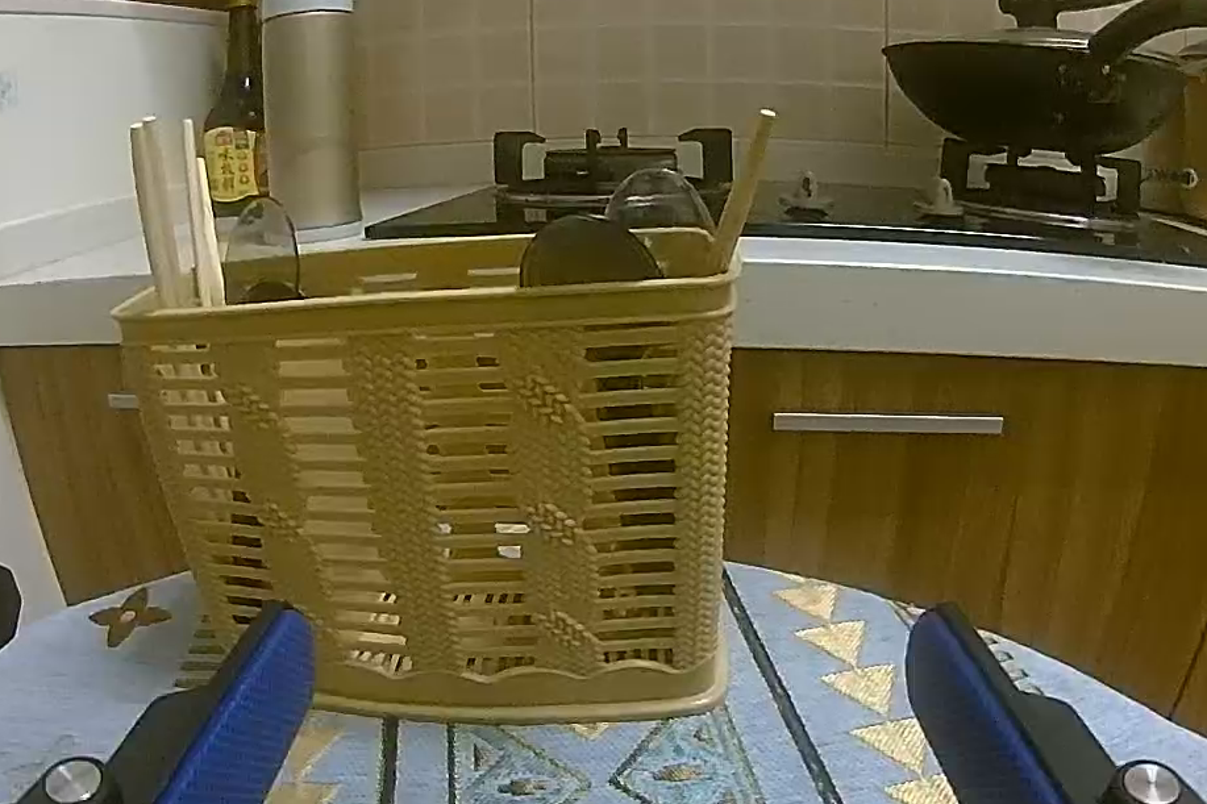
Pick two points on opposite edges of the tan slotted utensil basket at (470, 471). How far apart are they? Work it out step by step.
Physical span ≈ 16.4 cm
Opposite edges: (424, 241), (437, 717)
Apparent span = √((437 - 424)² + (717 - 241)²) = 476 px
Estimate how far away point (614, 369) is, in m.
0.210
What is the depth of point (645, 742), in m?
0.245
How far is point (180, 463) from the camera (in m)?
0.230
